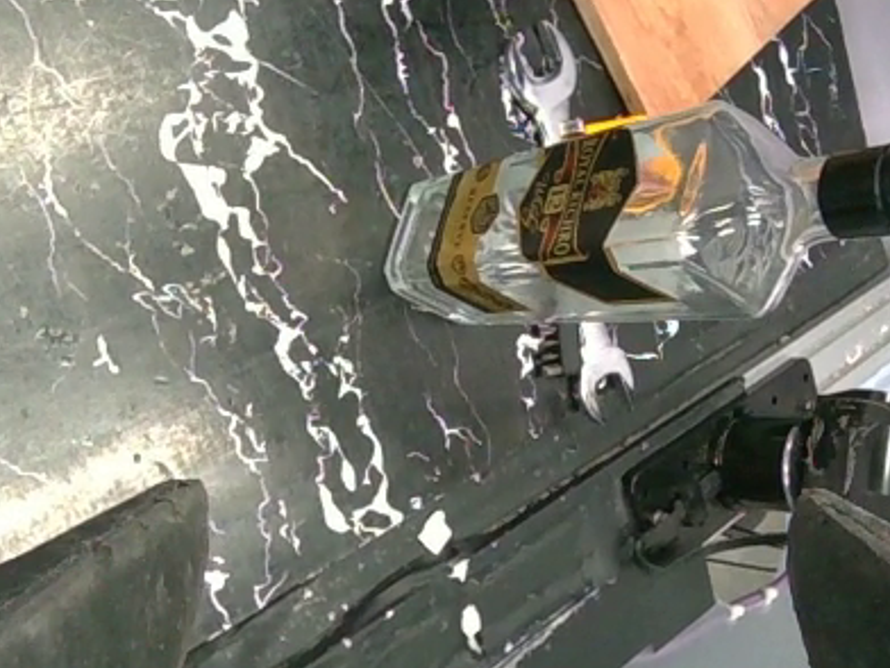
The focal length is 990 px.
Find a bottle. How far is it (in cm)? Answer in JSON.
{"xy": [650, 221], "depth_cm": 35.1}
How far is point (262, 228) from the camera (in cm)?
44.3
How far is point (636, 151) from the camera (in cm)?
36.5
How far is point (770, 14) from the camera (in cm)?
66.2
